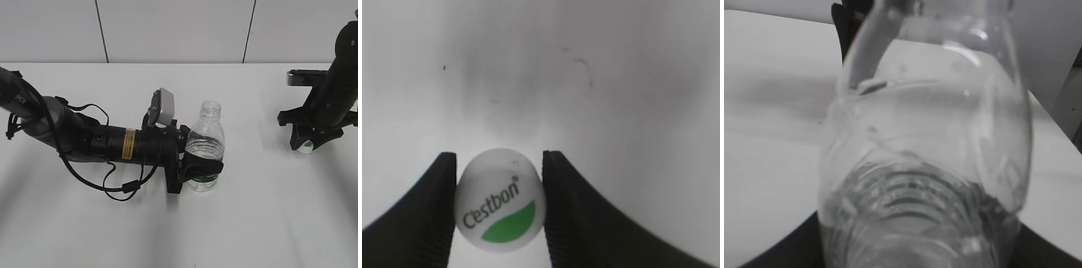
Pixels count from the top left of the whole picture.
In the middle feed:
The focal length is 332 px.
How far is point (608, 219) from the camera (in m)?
0.076
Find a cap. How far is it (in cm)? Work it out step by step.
Position in the image: (499, 209)
Opposite edges: (500, 148), (500, 252)
Size in pixels = 252 - 148 = 104 px
Real size ≈ 3.3 cm
Depth = focal length * real size / size in pixels = 332 * 3.3 / 104 = 10.5 cm
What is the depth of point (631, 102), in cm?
13.8
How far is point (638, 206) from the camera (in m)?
0.155
